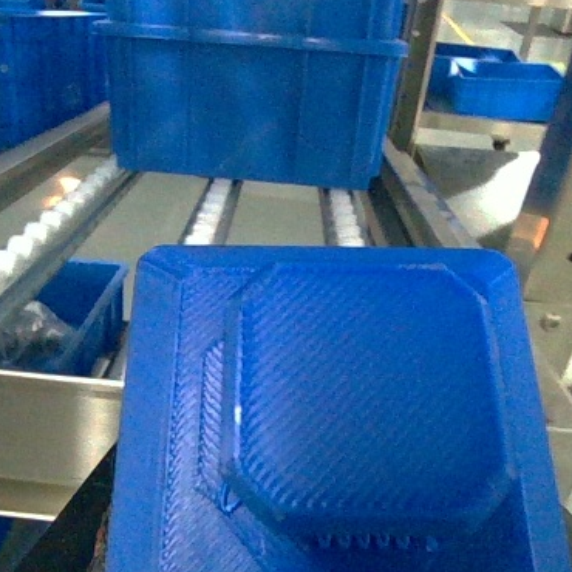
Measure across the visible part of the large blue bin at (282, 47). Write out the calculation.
True size ≈ 32.3 cm
Endpoints: (109, 39), (403, 54)
Size in pixels = √((403 − 109)² + (54 − 39)²) = 294 px
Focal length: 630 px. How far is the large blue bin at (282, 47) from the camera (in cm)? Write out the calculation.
Distance from the camera = focal length × true size / size in pixels = 630 × 32.3 / 294 = 69.2 cm
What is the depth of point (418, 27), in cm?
92.9
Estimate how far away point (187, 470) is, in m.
0.061
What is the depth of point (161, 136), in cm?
74.8
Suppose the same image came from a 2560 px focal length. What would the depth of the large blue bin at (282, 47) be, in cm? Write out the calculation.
Distance from the camera = focal length × true size / size in pixels = 2560 × 32.3 / 294 = 281.3 cm
